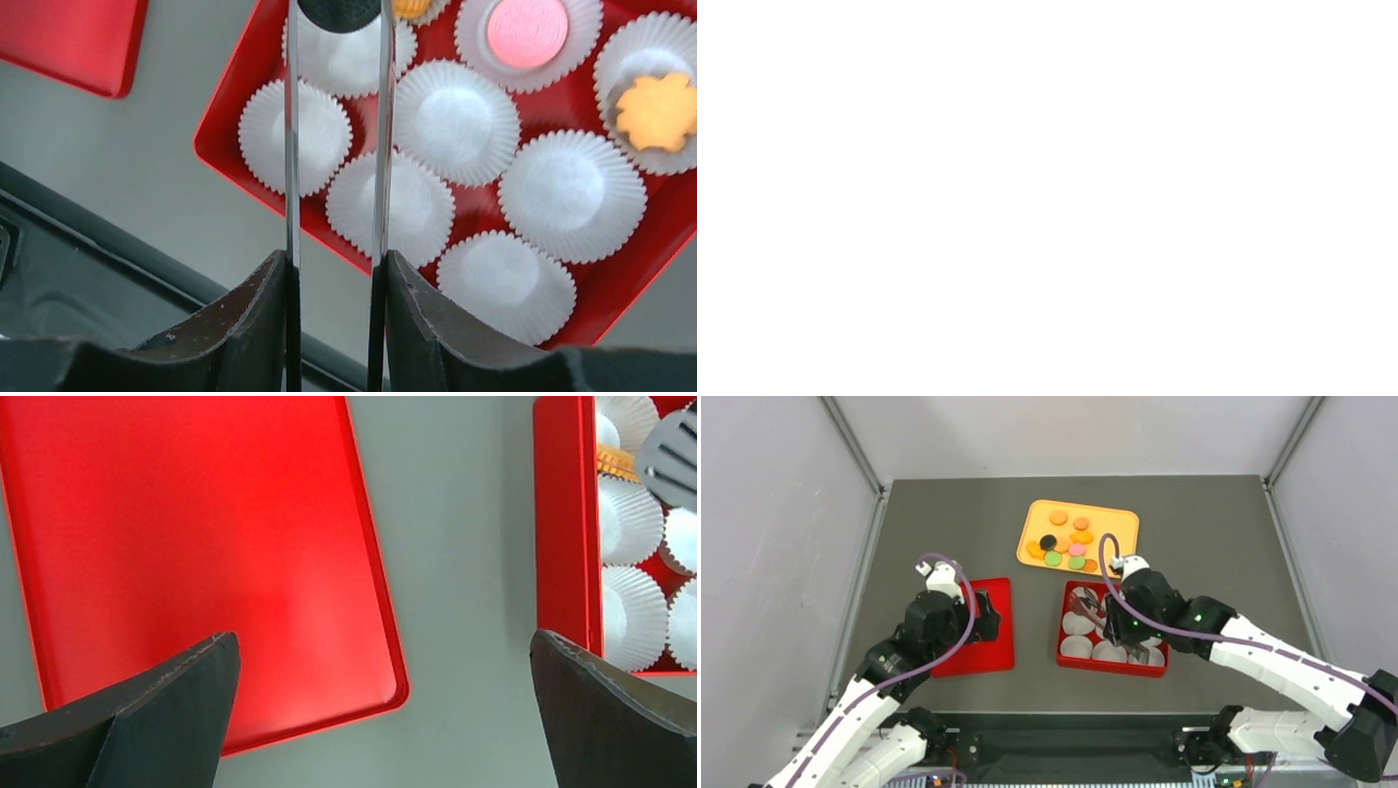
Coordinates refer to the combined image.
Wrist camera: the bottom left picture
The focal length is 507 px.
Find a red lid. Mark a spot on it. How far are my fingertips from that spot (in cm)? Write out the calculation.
Where the fingertips would meet: pixel (383, 644), depth ≈ 14.9 cm
Red lid: pixel (180, 514), depth ≈ 29.9 cm
Forward = object depth - fingertip depth = 29.9 - 14.9 = 15.0 cm
Right of the fingertips ≈ -12.0 cm
Down from the fingertips ≈ -5.8 cm
Total distance = sqrt(forward^2 + right^2 + down^2) = sqrt(15.0^2 + (-12.0)^2 + (-5.8)^2) = 20.1 cm
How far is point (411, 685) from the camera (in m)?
0.325
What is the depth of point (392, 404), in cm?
33.8
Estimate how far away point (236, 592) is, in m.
0.303
